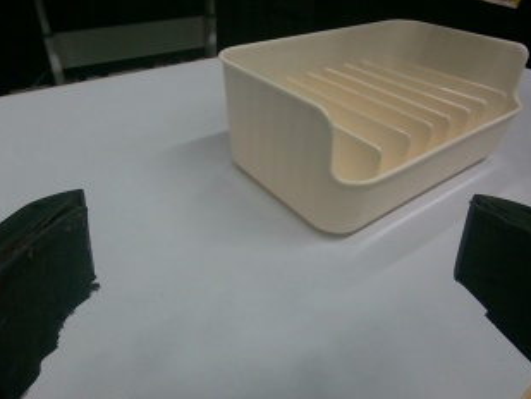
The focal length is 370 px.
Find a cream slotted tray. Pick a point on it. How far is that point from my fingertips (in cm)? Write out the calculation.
Where the fingertips would meet: pixel (270, 217), depth: about 11.4 cm
Cream slotted tray: pixel (372, 105), depth: about 28.3 cm
Ahead = object depth - fingertip depth = 28.3 - 11.4 = 16.9 cm
Right of the fingertips: about 9.1 cm
Down from the fingertips: about -7.4 cm
Distance = sqrt(ahead^2 + right^2 + down^2) = sqrt(16.9^2 + 9.1^2 + (-7.4)^2) = 20.6 cm
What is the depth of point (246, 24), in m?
1.851
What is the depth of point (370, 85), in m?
0.307
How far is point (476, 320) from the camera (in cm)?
20.3
